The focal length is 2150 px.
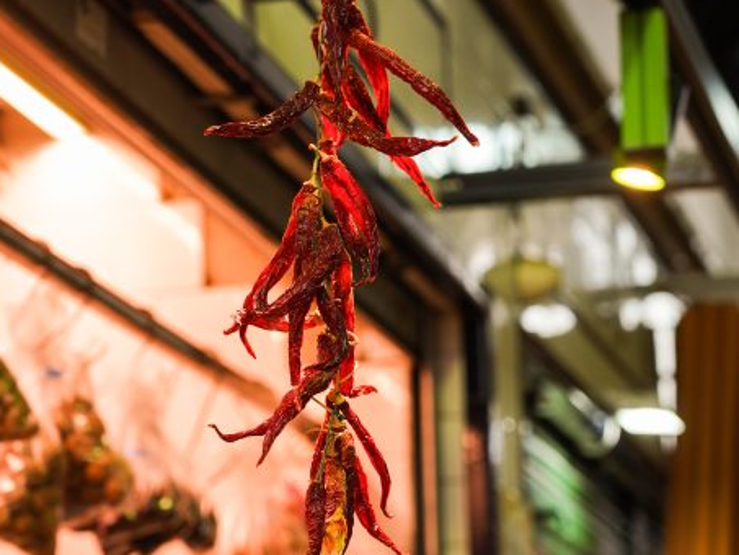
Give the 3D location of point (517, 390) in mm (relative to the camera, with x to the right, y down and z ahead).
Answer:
(406, 310, 5891)

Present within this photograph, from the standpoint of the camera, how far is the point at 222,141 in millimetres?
4017

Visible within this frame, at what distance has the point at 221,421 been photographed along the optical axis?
16.4ft

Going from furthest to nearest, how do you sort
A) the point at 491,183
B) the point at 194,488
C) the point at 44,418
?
the point at 491,183 > the point at 194,488 > the point at 44,418

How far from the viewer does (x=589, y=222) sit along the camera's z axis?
776 centimetres

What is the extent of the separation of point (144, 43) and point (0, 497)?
0.83 metres

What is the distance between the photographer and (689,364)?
6.27m

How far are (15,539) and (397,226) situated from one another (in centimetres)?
157

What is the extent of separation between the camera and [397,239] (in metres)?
4.74

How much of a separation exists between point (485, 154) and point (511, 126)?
535 millimetres

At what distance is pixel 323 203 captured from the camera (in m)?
1.54

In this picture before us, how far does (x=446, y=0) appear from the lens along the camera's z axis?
546cm

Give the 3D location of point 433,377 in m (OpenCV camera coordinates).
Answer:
(0.16, 0.25, 5.39)

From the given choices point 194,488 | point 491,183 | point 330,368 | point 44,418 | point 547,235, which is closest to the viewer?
point 330,368

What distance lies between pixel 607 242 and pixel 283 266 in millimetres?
6722

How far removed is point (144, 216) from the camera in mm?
4802

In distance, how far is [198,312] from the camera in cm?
487

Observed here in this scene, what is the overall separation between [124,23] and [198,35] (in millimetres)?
124

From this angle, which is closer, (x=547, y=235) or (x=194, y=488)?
(x=194, y=488)

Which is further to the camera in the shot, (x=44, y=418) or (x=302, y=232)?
(x=44, y=418)

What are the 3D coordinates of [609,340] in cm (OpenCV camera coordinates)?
(88, 23, 788)

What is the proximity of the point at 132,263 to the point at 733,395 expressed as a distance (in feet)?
6.77
